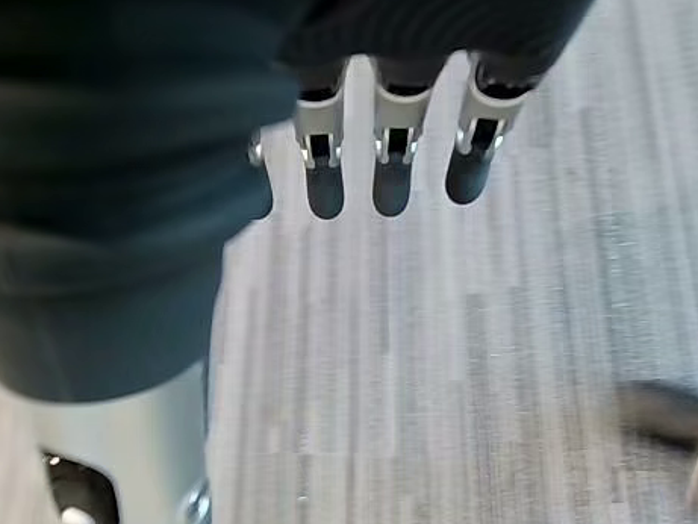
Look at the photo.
Query: How big is the depth gap between the spot at column 253, row 476 and the spot at column 686, row 137? (in cm) Leave out the unit.
Result: 29.5
Query: Find the distance between the spot at column 600, row 420 and the camera. (in cm) Leave out the unit.
Result: 60.8
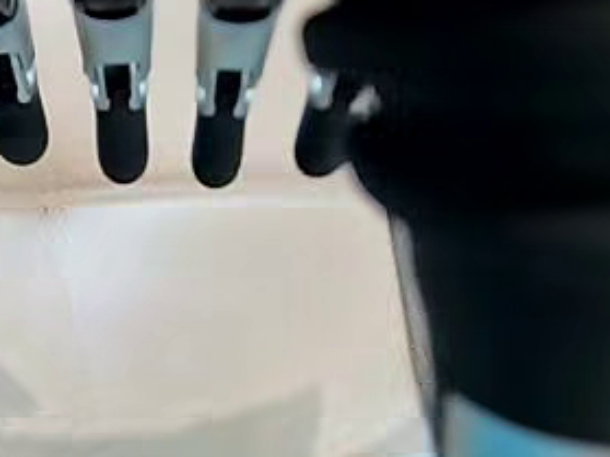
Query: Find the distance between the spot at column 215, row 158 and the camera. (in cm) Leave out the unit.
Result: 21.9
